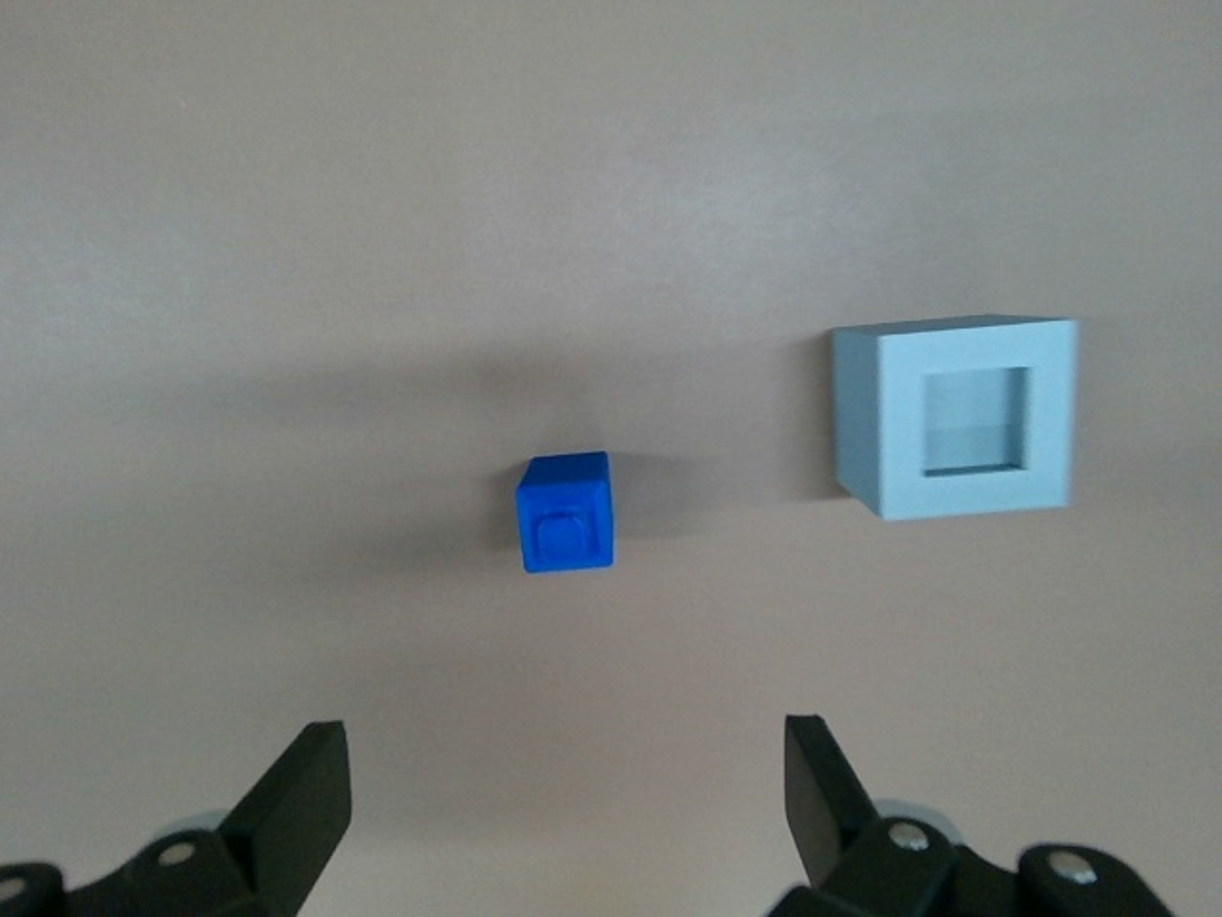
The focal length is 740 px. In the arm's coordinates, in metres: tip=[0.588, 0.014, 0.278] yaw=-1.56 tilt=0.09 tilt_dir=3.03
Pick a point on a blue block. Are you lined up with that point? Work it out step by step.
Blue block: pixel (951, 405)
Where the gripper would land: (610, 445)
Gap right in the picture ≈ 0.168 m
Gap up in the picture ≈ 0.031 m
Picture right, in the arm's axes = (cos(yaw), sin(yaw)) = (cos(-1.56), sin(-1.56)) = (0.011, -1.000)
Picture up, in the arm's axes = (-sin(yaw), cos(yaw)) = (1.000, 0.011)
Move = gap right × picture right + gap up × picture up = 0.168 × (0.011, -1.000) + 0.031 × (1.000, 0.011) = (0.033, -0.168) m
Target = tip + move = (0.588, 0.014) + (0.033, -0.168) = (0.621, -0.154) m
Distance to move = √(0.033² + (-0.168)²) = 0.171 m
Lined up (within 0.02 m)? 0.171 ≥ 0.02, so no
